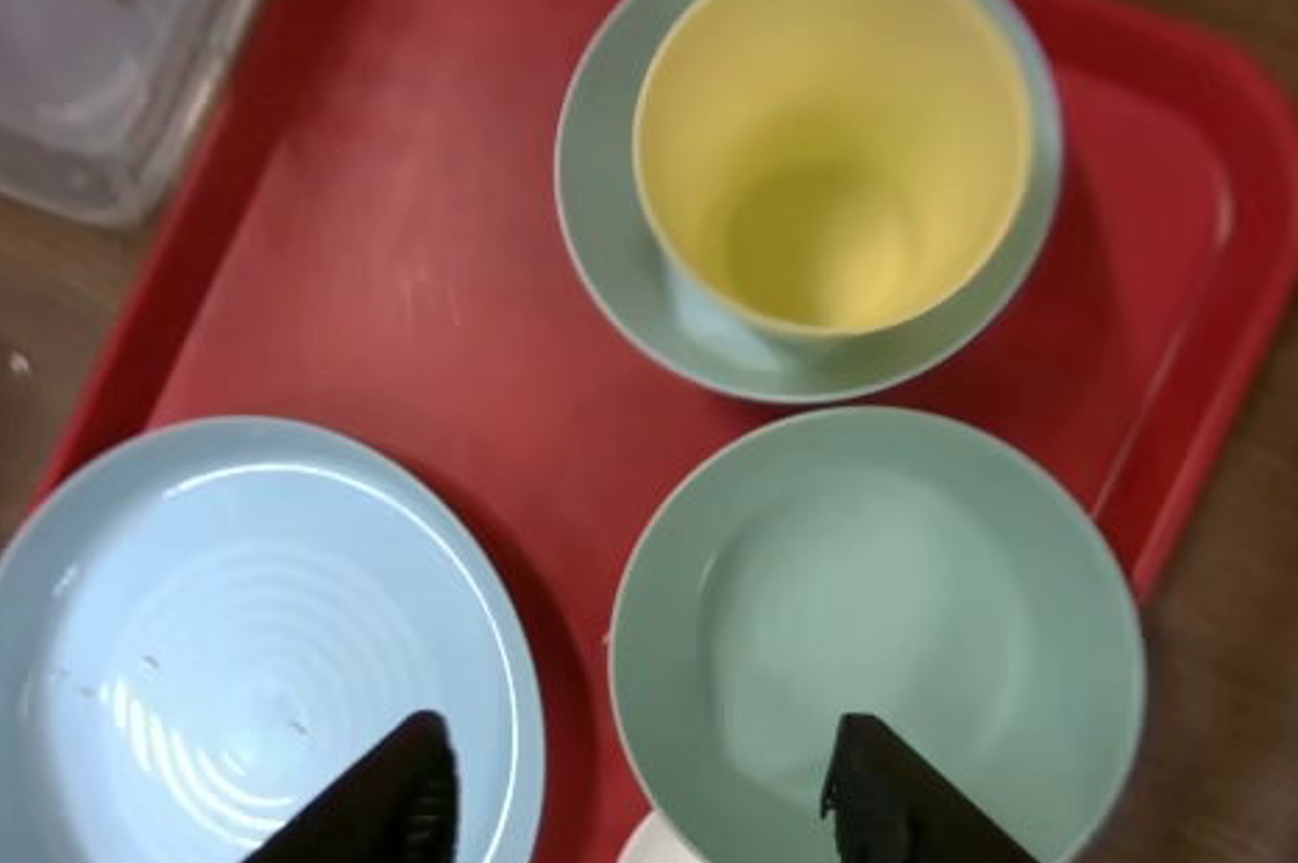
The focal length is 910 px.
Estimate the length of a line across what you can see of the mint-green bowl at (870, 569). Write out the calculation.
Physical size ≈ 12.0 cm
Edges: (617, 712), (1130, 595)
Size in pixels = sqrt((1130 - 617)^2 + (712 - 595)^2) = 526 px
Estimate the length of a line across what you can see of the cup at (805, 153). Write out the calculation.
Physical size ≈ 7.6 cm
Edges: (653, 230), (1012, 50)
Size in pixels = sqrt((1012 - 653)^2 + (230 - 50)^2) = 402 px
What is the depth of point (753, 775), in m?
0.251
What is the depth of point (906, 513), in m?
0.243
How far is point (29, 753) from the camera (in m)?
0.282
